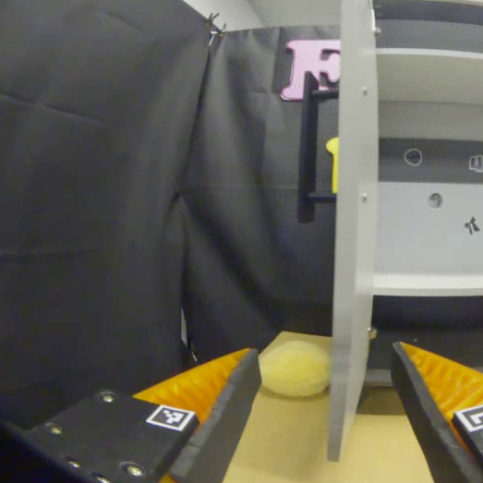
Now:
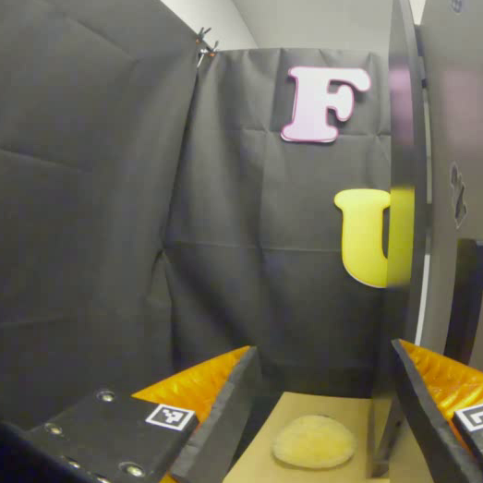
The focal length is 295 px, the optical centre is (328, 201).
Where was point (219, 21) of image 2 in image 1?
[226, 6]
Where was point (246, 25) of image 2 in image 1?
[251, 6]
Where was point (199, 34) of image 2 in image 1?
[209, 19]
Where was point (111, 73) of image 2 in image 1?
[136, 51]
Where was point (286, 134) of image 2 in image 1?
[285, 94]
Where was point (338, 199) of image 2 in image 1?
[329, 145]
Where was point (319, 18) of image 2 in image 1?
out of view
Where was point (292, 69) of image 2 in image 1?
[289, 42]
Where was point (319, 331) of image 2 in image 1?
[312, 261]
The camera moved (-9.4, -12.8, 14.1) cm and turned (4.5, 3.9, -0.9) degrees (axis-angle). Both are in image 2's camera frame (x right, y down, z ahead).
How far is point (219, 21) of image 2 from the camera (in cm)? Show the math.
In image 1: (226, 6)
Lens distortion: too large to triangulate
Depth by eye ≈ 171.2 cm
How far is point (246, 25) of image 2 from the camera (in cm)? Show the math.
In image 1: (251, 6)
Lens distortion: too large to triangulate
Depth by eye ≈ 220.8 cm
